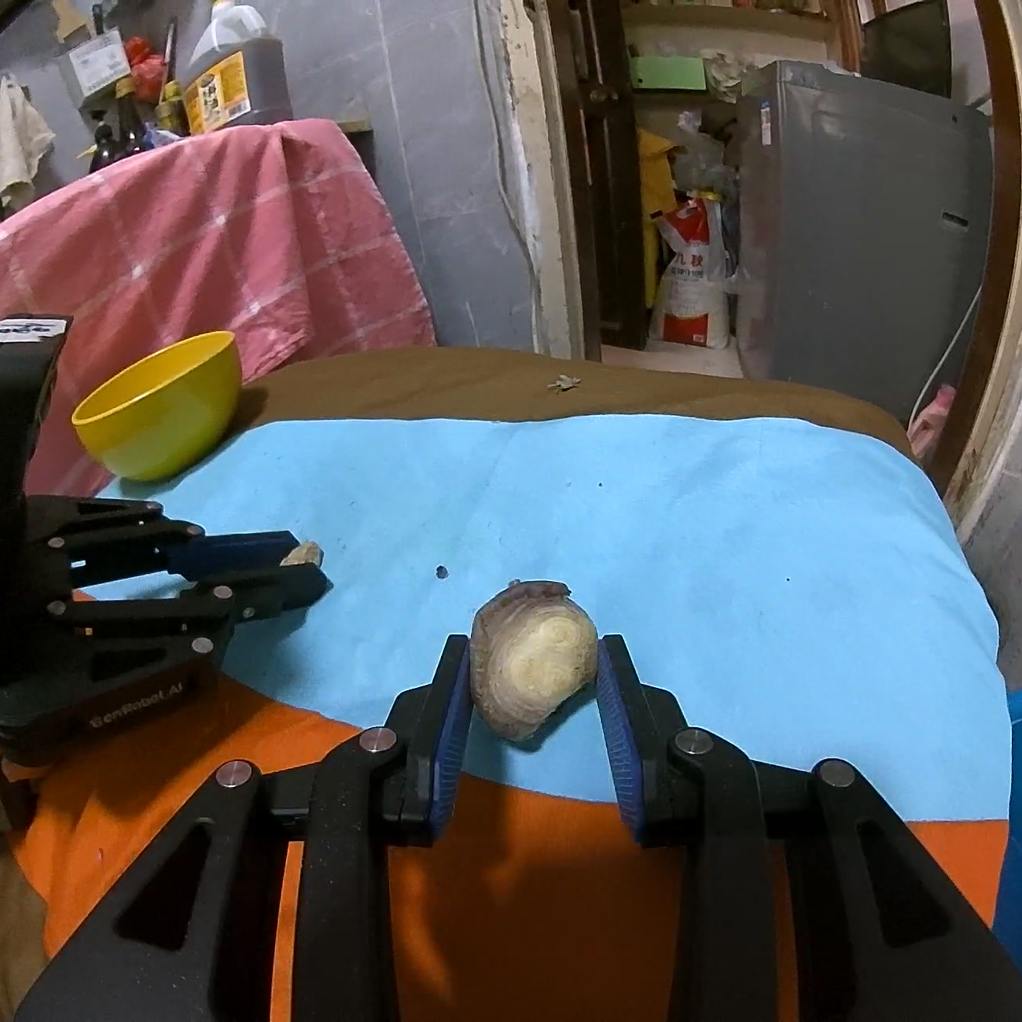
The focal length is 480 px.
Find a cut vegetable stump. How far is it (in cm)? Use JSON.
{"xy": [534, 659], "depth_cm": 10.9}
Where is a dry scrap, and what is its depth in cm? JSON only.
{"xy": [563, 384], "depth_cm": 22.6}
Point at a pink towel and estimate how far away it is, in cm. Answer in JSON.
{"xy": [164, 244], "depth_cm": 27.8}
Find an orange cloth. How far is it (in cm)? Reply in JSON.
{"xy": [534, 881], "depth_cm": 8.5}
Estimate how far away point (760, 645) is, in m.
0.110
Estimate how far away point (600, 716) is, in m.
0.113
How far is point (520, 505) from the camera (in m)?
0.185
